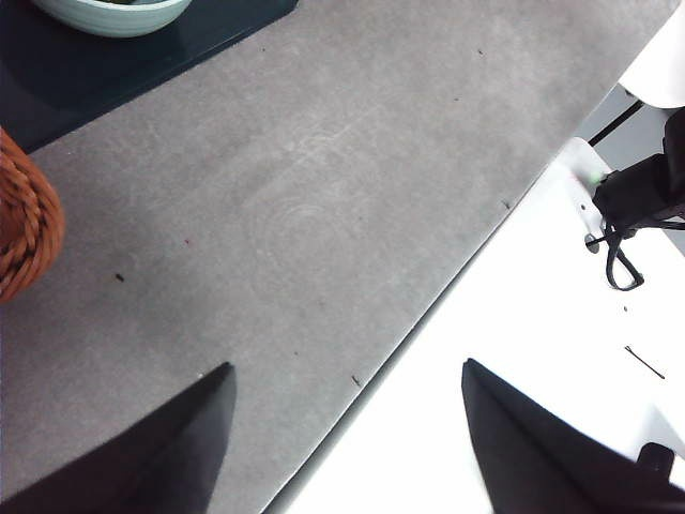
jaw alignment to the bowl seen at (x=99, y=24) (centimetres): left: 15.0, then up: 10.0
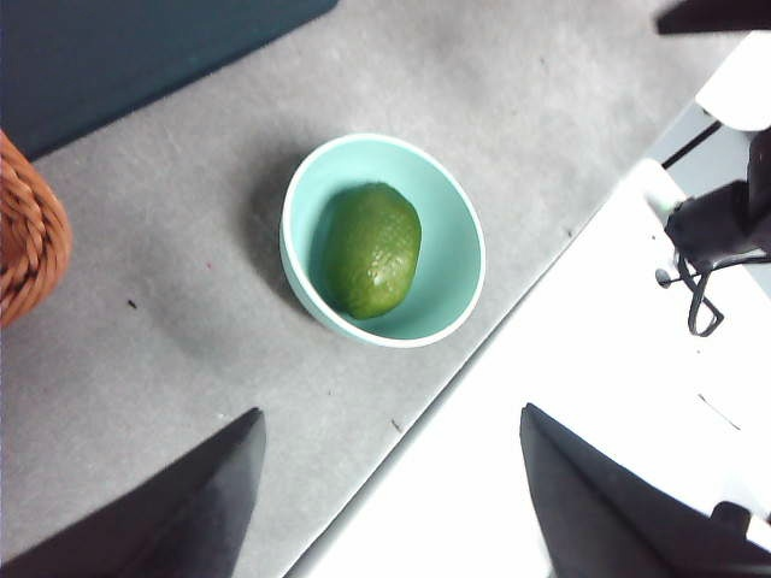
jaw alignment to the wicker basket seen at (x=36, y=231) (centimetres): left: 13.7, then up: 1.9
